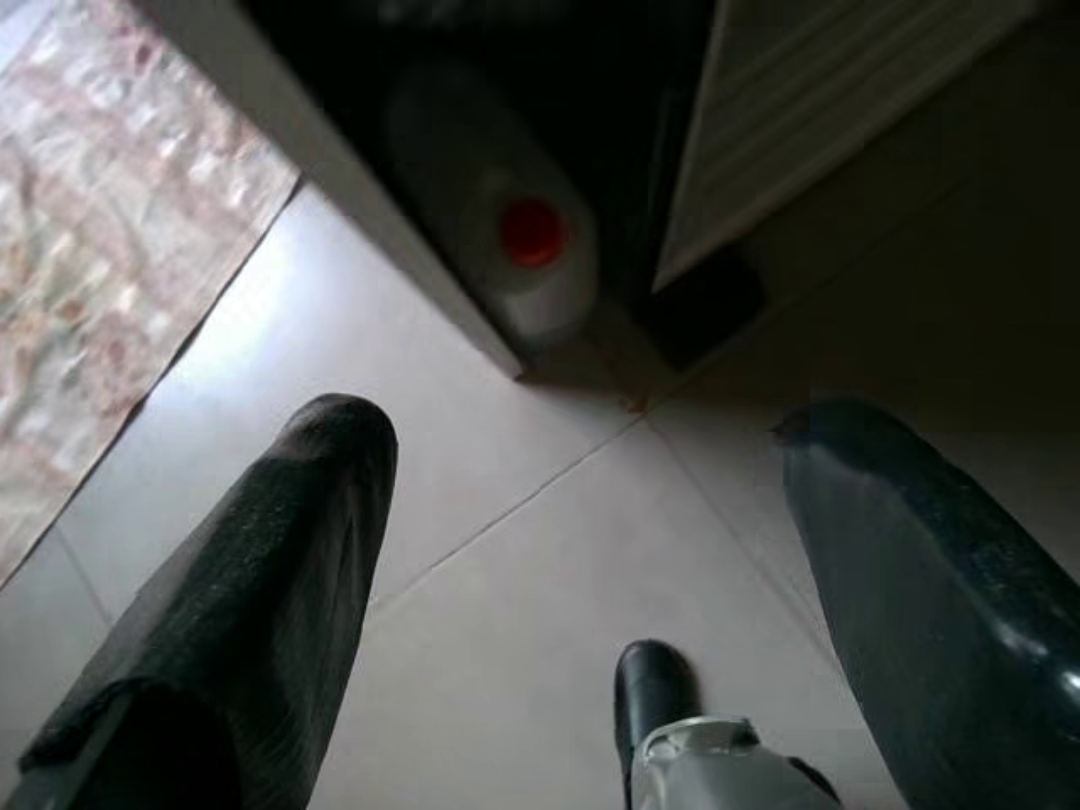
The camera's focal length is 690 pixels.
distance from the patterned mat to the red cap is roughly 0.580 meters
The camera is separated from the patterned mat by 0.760 meters.
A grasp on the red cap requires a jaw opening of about 0.044 meters.
